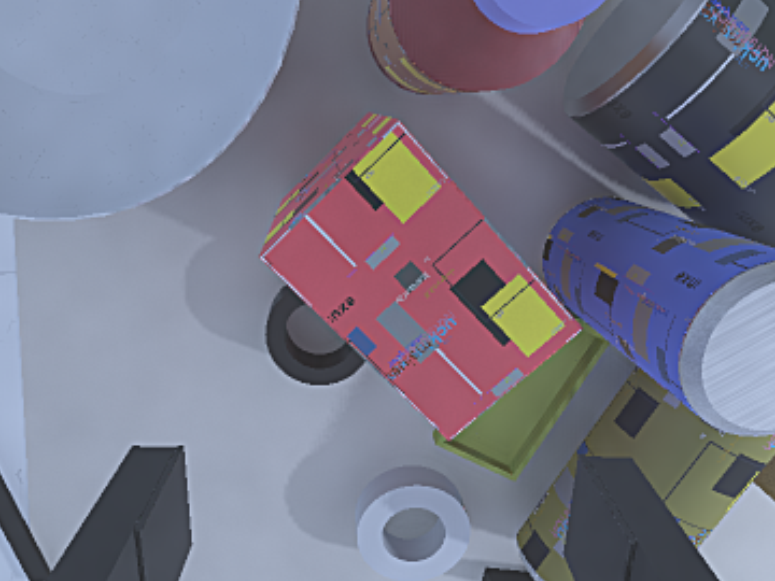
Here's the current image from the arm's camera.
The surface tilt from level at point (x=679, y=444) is 36 deg.
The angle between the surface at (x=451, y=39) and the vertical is 23 deg.
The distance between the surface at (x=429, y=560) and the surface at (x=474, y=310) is 19.2 cm.
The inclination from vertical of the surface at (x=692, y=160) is 42 deg.
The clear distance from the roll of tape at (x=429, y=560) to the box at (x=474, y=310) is 7.7 cm.
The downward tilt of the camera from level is 74 deg.
